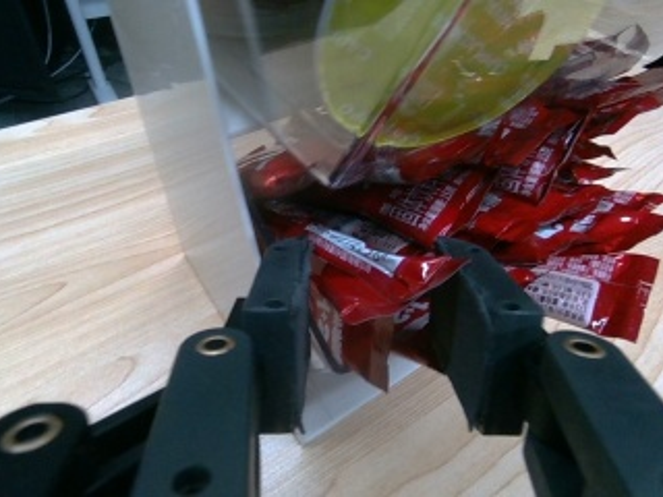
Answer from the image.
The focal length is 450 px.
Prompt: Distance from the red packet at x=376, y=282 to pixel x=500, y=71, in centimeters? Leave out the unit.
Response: 4.7

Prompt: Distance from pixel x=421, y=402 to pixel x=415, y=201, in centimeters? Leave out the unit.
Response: 12.9

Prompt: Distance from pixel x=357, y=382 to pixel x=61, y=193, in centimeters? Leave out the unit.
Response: 22.1

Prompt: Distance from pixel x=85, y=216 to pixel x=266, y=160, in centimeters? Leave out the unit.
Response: 20.5

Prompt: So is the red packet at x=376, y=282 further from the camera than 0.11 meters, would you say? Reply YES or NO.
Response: NO

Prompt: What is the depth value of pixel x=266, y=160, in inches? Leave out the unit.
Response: 4.4

